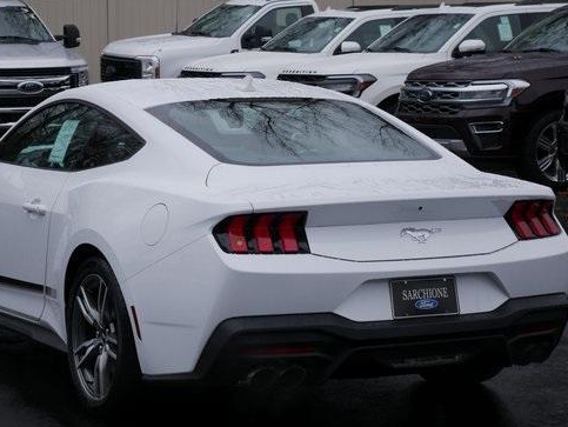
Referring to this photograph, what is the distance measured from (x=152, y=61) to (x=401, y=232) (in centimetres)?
1580

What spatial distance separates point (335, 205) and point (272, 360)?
2.14 ft

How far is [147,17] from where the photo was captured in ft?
93.4

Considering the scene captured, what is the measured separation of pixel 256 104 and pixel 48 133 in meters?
1.14

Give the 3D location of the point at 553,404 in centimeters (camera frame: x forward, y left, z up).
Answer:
(683, -122, -87)

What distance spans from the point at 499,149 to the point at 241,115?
806cm

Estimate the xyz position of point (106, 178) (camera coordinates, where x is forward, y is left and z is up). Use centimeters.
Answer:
(664, 79, 16)

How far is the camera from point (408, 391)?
715 cm

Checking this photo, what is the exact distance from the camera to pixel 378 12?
65.9ft

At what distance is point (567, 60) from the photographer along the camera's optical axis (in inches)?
588

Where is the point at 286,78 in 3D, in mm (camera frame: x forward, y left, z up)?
(17607, -28, 1593)

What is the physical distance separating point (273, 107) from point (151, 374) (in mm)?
1623

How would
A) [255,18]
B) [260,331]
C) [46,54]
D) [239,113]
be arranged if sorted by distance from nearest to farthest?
[260,331] < [239,113] < [46,54] < [255,18]

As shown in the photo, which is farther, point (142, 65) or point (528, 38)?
point (142, 65)

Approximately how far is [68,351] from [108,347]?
407 mm

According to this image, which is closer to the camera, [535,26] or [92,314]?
[92,314]

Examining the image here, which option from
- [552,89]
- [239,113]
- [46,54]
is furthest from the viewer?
[46,54]

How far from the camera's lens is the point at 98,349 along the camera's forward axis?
6498mm

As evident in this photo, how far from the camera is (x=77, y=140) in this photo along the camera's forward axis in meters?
7.19

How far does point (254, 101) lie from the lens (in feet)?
23.4

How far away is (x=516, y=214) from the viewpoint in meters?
6.32

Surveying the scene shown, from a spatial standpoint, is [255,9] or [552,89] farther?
[255,9]

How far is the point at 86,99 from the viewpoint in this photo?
7.30 meters
